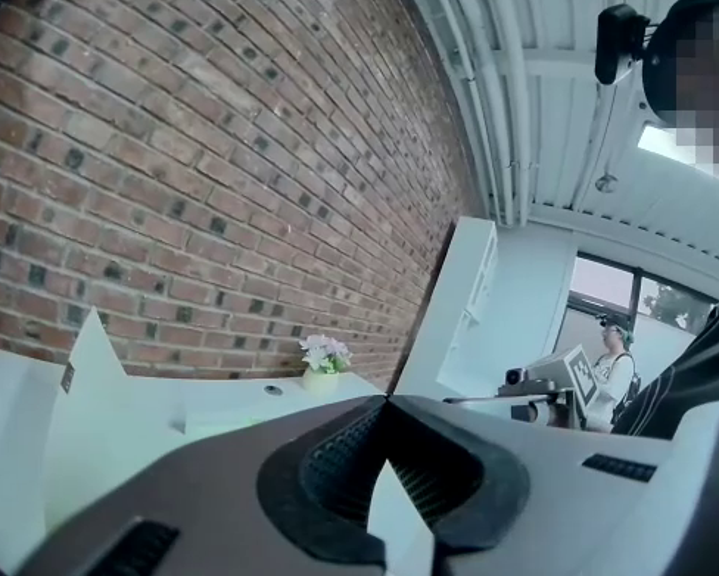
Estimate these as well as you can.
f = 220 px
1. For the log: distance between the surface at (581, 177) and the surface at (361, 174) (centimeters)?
235.9 centimeters
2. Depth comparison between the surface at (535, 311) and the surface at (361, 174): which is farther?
the surface at (535, 311)
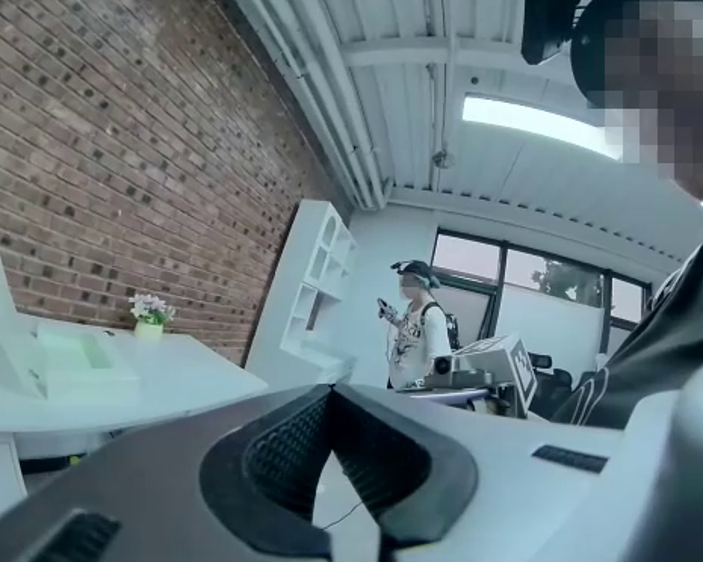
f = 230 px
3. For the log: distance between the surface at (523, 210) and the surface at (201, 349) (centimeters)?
354.9 centimeters
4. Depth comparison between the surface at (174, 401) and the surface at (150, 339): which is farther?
the surface at (150, 339)
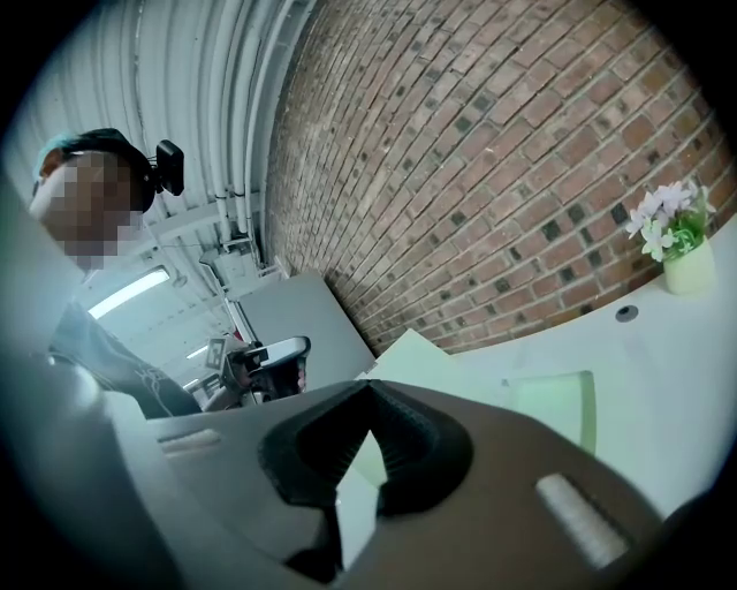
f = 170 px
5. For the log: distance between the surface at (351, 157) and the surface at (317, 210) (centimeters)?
39.9 centimeters
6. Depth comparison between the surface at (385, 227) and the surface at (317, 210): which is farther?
the surface at (317, 210)
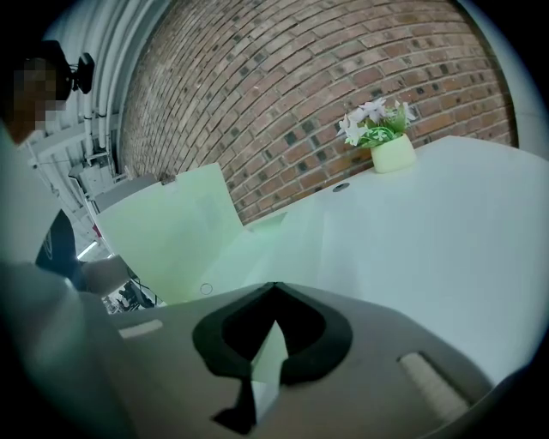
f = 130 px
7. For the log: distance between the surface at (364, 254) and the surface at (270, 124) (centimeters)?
52.4 centimeters
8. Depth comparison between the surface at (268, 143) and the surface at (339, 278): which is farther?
the surface at (268, 143)
